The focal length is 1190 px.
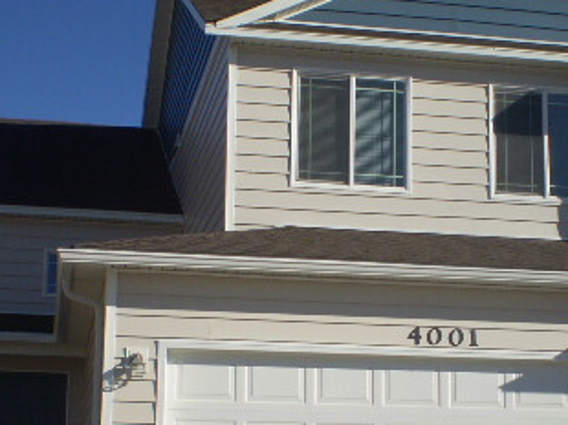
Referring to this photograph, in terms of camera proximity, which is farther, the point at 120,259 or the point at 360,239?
the point at 360,239

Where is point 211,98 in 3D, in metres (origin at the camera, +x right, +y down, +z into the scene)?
(-0.86, -1.36, 14.34)

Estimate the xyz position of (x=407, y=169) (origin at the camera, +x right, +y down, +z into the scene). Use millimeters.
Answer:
(1347, -466, 12965)

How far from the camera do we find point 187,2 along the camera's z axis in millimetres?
14671

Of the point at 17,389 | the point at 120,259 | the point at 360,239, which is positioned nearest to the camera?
the point at 120,259

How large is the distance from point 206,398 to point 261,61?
13.9 feet

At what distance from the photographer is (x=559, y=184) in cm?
1324

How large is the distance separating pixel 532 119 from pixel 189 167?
5227 mm

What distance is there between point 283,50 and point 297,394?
4.22 meters

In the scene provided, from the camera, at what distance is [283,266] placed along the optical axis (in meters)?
10.5

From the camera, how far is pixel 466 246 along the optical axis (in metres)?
12.0

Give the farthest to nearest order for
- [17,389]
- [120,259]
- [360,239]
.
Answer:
[17,389], [360,239], [120,259]

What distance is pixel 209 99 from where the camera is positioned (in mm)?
14511

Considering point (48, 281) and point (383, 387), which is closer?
point (383, 387)

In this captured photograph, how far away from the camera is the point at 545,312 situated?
434 inches

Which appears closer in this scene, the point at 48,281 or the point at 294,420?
the point at 294,420

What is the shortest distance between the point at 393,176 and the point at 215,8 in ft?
9.38

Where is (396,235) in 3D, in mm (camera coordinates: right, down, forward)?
(1187, 242, 12495)

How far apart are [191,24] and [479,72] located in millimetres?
4986

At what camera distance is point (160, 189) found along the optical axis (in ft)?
59.5

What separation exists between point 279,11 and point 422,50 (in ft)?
5.32

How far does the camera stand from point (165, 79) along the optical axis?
20.2m

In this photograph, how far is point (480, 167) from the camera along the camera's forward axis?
1312 centimetres
